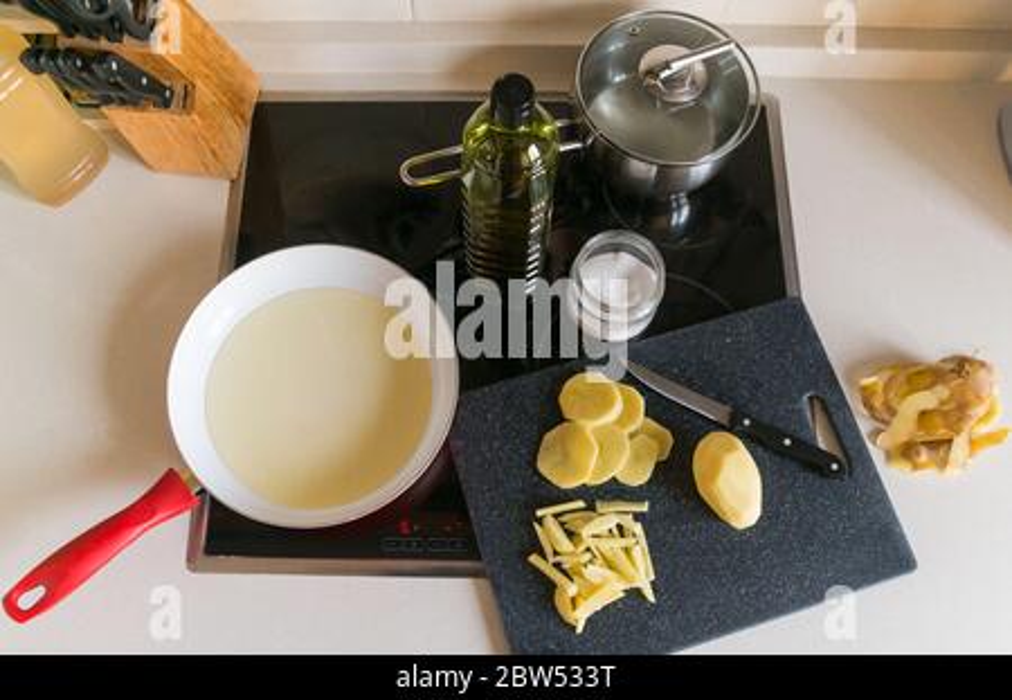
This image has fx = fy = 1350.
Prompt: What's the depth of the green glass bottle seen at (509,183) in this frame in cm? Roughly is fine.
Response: About 114 cm.

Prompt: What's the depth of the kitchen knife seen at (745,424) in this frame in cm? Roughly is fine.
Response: About 115 cm.

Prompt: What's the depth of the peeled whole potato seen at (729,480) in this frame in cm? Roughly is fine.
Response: About 112 cm.

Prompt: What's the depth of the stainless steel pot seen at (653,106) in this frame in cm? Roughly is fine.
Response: About 120 cm.

